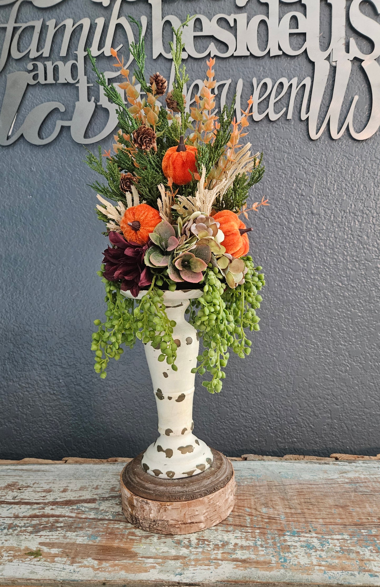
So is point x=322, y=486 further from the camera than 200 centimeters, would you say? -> No.
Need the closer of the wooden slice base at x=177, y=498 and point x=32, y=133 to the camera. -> The wooden slice base at x=177, y=498.
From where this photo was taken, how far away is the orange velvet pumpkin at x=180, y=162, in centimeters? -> About 68 centimeters.
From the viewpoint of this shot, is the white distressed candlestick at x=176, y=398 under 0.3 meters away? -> No.
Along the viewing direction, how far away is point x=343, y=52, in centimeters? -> About 96 centimeters.
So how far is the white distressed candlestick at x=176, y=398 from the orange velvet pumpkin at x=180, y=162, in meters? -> About 0.32 meters.
